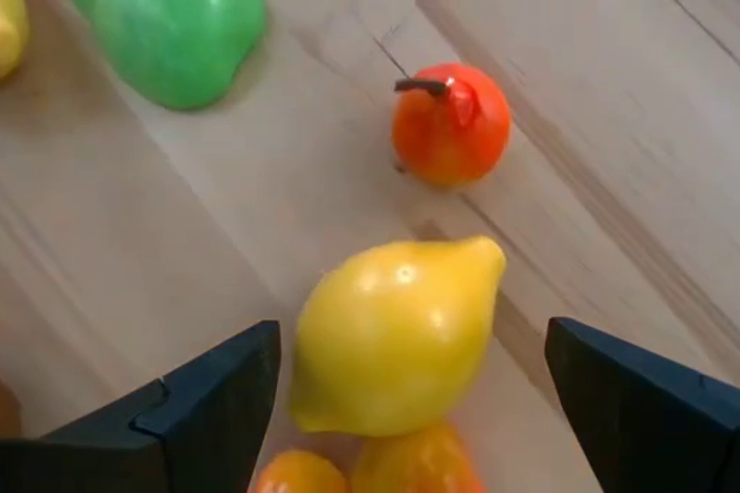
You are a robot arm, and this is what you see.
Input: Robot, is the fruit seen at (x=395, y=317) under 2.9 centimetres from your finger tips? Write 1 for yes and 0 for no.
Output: 1
